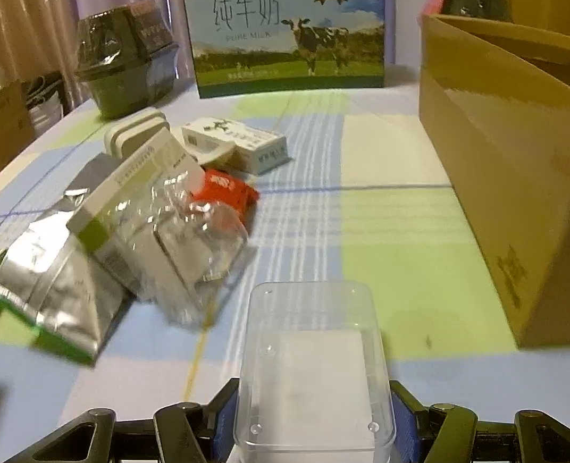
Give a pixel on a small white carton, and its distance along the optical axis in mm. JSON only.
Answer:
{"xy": [240, 141], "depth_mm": 352}

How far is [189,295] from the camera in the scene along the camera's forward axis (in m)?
0.209

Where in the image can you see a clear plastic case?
[312, 378]

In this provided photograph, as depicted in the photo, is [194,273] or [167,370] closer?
[167,370]

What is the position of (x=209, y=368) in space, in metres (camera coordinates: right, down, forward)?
(-0.038, 0.067, 0.188)

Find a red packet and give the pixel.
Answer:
(225, 194)

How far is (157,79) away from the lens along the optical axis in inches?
22.99

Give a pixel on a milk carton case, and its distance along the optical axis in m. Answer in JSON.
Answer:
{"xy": [288, 26], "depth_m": 0.499}

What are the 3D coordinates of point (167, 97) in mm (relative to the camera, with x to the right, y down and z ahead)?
(-195, -226, 617)

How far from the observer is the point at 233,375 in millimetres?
183

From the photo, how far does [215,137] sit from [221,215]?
0.498 ft

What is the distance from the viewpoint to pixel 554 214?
0.457ft

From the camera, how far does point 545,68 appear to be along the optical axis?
36.3cm

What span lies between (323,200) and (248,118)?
218mm

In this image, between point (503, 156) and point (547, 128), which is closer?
point (547, 128)

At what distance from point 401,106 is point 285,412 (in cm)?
44.5

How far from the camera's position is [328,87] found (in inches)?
21.60

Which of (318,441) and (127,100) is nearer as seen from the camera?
(318,441)

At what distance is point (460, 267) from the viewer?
0.757 ft

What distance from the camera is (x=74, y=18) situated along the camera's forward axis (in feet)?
4.247

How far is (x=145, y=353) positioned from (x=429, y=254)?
181mm

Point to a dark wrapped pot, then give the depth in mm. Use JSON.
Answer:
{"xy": [126, 59], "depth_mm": 504}

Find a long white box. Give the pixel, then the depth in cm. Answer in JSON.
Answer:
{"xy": [130, 191], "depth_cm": 22.9}
